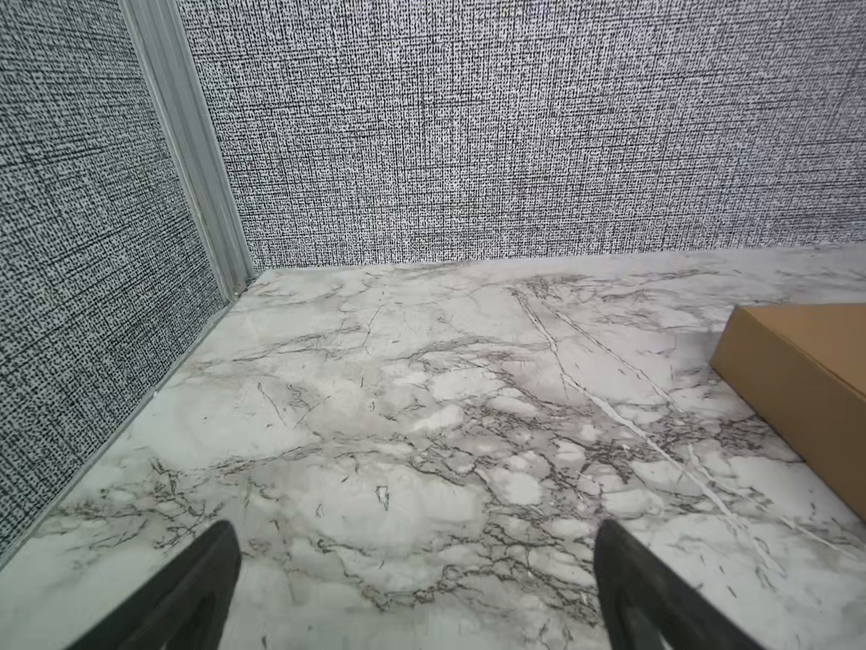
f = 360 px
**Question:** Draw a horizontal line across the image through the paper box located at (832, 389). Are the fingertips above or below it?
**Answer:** In the image, the fingertips are below the paper box located at (832, 389).

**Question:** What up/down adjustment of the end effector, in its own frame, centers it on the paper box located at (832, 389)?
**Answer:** Shift 3 centimeters down.

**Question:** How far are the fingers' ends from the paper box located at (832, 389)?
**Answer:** 26 centimeters away.

